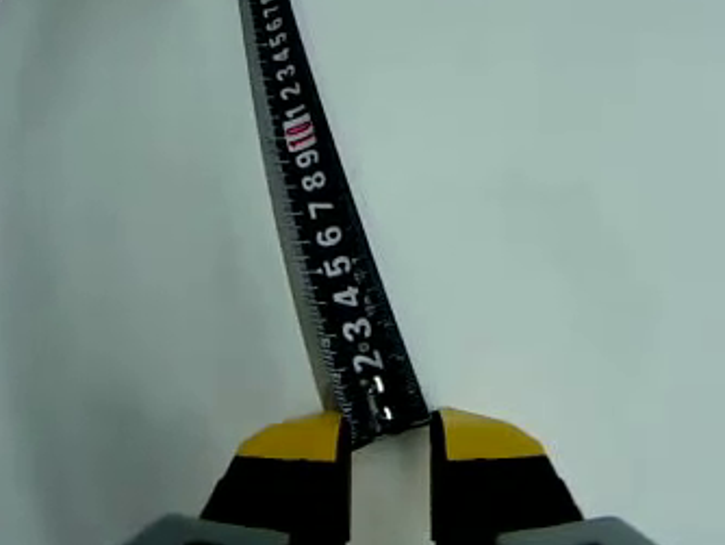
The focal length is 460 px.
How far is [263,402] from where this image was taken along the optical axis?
0.137 m

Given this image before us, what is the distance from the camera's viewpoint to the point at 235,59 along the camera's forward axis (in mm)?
175

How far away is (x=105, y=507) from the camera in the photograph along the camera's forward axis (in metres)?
0.123

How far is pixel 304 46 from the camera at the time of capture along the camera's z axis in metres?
0.177

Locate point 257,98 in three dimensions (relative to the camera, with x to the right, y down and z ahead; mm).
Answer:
(-42, -66, 167)

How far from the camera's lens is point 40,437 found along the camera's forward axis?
128 mm

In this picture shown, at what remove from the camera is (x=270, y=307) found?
0.479ft

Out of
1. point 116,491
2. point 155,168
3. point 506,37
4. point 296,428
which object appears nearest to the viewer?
point 296,428

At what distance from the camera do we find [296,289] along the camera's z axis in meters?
0.148

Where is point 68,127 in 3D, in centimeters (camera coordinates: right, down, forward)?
(-13.0, -5.7, 16.4)

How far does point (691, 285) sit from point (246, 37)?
0.214 metres

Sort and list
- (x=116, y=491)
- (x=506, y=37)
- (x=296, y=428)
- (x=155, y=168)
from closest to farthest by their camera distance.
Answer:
(x=296, y=428) → (x=116, y=491) → (x=155, y=168) → (x=506, y=37)

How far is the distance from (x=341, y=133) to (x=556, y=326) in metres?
0.104

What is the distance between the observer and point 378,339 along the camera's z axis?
13.4 centimetres

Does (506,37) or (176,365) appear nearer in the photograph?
(176,365)

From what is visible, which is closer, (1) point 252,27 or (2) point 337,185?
(2) point 337,185

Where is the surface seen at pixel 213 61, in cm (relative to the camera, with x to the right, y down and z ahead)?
(-6.5, -8.8, 17.5)

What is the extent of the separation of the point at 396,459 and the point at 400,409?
1.9 cm

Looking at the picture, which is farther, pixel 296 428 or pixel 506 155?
pixel 506 155

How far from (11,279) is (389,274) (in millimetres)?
148

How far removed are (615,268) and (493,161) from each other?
6.1cm

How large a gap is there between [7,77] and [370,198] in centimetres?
20.5

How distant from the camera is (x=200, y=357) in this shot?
5.52 inches
